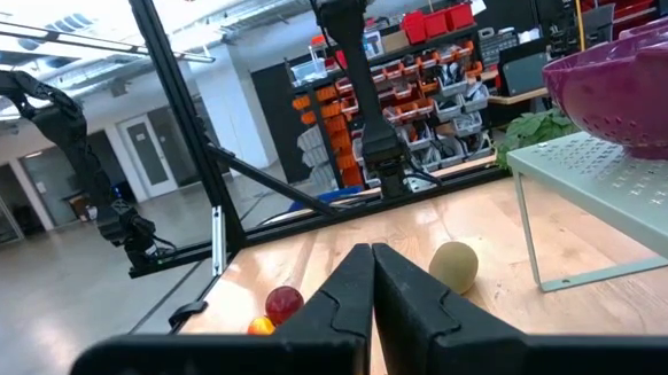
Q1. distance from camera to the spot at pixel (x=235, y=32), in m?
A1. 4.941m

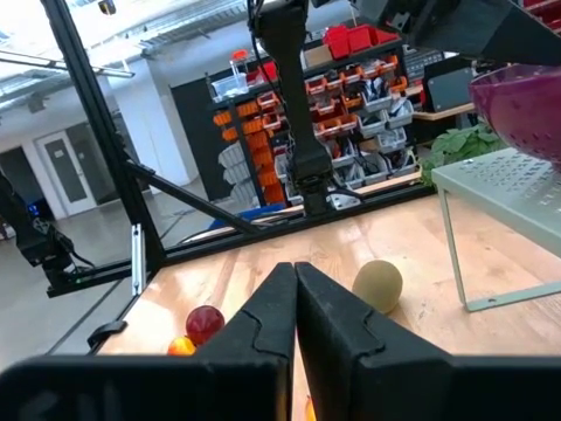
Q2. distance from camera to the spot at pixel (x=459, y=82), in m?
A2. 2.232m

